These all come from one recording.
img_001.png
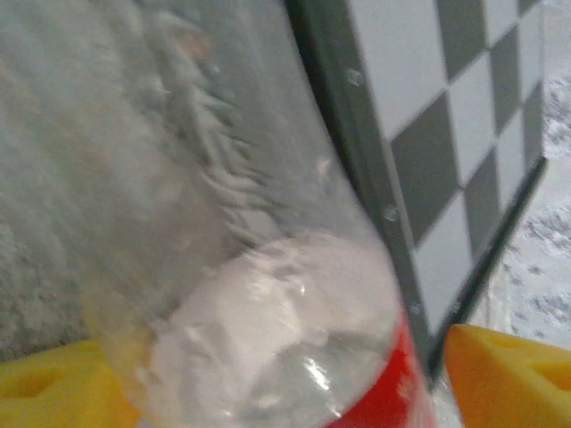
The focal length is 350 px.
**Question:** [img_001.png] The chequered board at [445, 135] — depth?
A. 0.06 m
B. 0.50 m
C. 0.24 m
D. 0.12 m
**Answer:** D

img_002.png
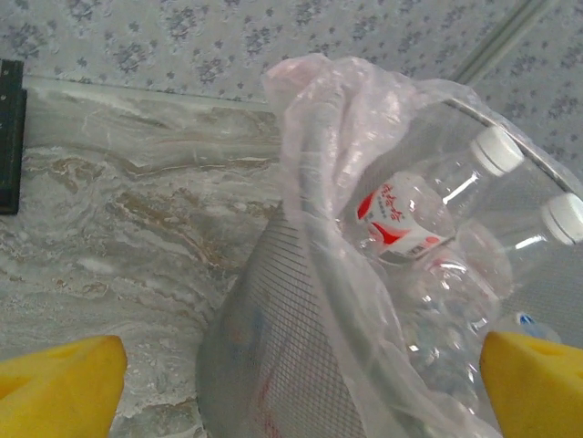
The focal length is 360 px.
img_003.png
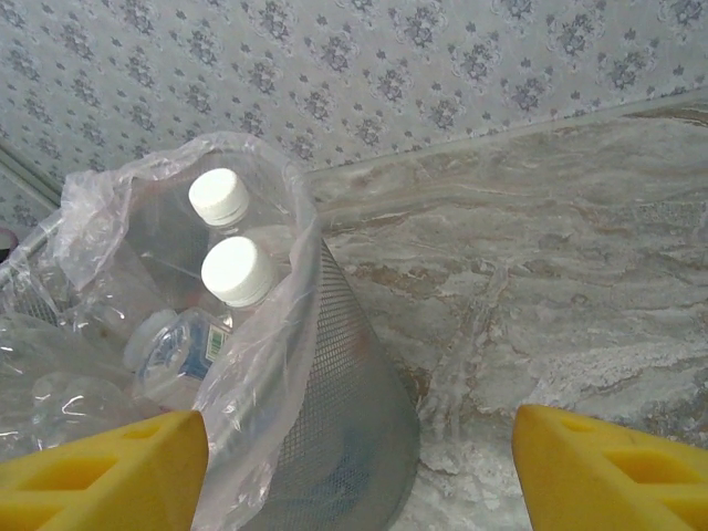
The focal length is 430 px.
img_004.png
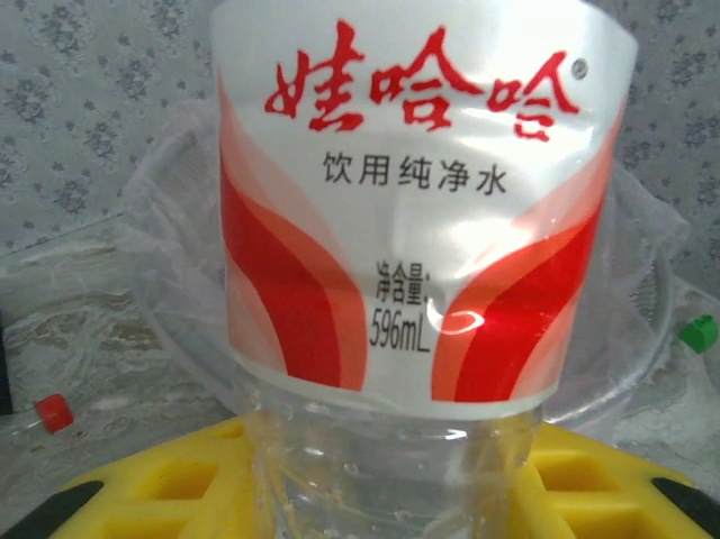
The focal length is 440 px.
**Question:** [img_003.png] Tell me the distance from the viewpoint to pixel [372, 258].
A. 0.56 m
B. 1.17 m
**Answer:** A

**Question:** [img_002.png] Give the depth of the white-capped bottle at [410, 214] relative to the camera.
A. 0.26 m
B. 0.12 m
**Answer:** A

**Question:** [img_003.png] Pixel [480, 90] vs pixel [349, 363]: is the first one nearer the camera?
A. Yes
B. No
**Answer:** B

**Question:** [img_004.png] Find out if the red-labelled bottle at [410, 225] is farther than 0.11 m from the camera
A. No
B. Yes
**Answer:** A

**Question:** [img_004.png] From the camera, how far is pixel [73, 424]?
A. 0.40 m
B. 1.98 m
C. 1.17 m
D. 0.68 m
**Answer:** A

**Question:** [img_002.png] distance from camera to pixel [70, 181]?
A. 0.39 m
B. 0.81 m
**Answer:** A

